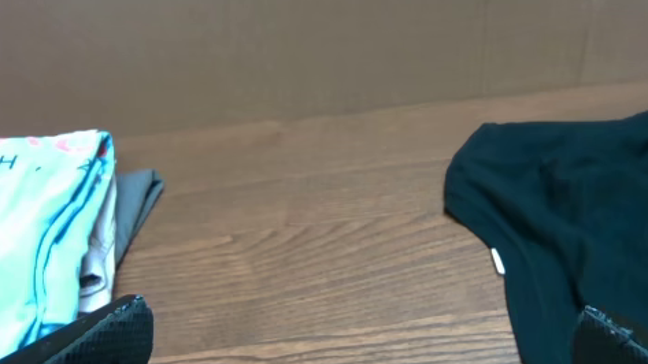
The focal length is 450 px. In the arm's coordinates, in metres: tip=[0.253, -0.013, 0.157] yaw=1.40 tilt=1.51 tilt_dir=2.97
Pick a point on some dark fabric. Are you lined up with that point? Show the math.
Dark fabric: pixel (636, 211)
Going straight down, the gripper lands: below the picture
Offset right in the picture ≈ 0.223 m
Offset up in the picture ≈ 0.243 m
Picture right, in the arm's axes = (cos(yaw), sin(yaw)) = (cos(1.40), sin(1.40)) = (0.170, 0.985)
Picture up, in the arm's axes = (-sin(yaw), cos(yaw)) = (-0.985, 0.170)
Move = offset right × picture right + offset up × picture up = 0.223 × (0.170, 0.985) + 0.243 × (-0.985, 0.170) = (-0.201, 0.261) m
New position = tip + move = (0.253, -0.013) + (-0.201, 0.261) = (0.052, 0.248) m
Distance to move = √((-0.201)² + 0.261²) = 0.329 m
Lined up (within 0.02 m)? 0.329 ≥ 0.02, so no
